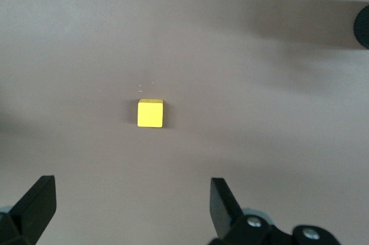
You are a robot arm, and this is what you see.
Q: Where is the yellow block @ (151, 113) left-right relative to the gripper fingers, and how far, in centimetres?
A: 1.2 right
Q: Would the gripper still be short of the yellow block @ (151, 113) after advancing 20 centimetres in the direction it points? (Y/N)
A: Y
